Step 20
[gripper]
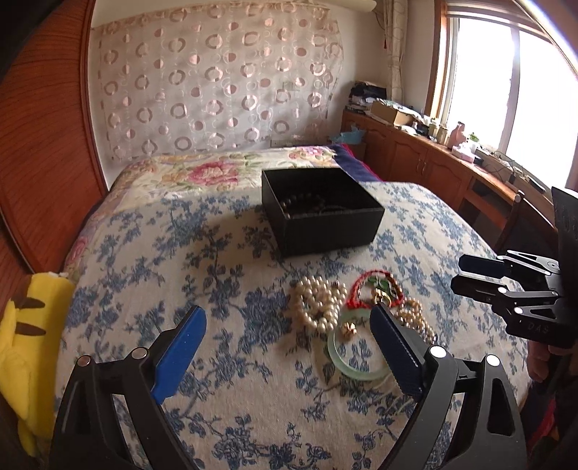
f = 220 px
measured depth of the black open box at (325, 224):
0.239 m
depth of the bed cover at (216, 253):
0.258 m
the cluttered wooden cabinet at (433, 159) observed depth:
1.181 m
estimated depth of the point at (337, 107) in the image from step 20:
1.930 m
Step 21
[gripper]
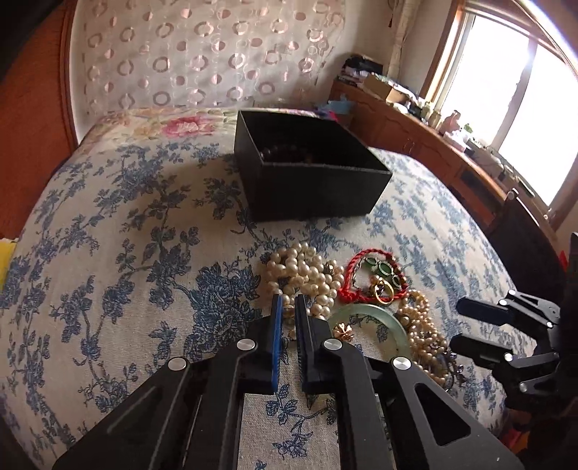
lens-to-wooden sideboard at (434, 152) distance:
1.089 m
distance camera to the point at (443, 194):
0.345 m
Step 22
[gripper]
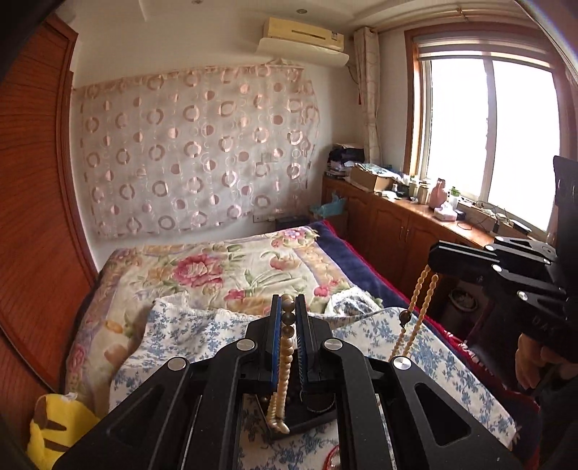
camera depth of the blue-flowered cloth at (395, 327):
0.446 m
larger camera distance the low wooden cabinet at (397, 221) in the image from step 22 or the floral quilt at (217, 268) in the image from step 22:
the low wooden cabinet
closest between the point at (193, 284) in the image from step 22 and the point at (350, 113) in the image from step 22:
the point at (193, 284) in the image from step 22
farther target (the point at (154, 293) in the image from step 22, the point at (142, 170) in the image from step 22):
the point at (142, 170) in the image from step 22
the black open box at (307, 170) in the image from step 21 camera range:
0.157 m
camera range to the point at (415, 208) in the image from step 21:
0.272 m
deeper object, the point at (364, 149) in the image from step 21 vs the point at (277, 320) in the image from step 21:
the point at (364, 149) in the image from step 21
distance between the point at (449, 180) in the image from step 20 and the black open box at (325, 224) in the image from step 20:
1.369 m
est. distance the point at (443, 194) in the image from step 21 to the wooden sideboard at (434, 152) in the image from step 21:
1.084 m
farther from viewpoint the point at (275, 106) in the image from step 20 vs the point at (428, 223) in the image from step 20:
the point at (275, 106) in the image from step 20
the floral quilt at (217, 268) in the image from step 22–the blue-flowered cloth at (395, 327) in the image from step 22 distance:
0.935 m
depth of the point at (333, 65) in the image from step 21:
1.599 m
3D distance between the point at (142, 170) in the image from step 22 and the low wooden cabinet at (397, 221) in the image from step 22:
2.117 m
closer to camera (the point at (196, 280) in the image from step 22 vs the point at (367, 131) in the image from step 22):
the point at (196, 280) in the image from step 22
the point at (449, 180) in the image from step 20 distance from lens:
1.098 m
